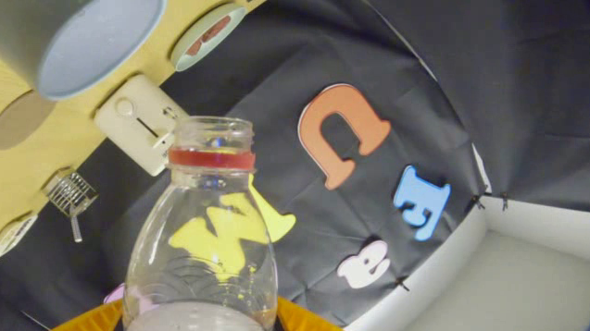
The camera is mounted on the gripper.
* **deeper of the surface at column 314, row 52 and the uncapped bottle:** the surface at column 314, row 52
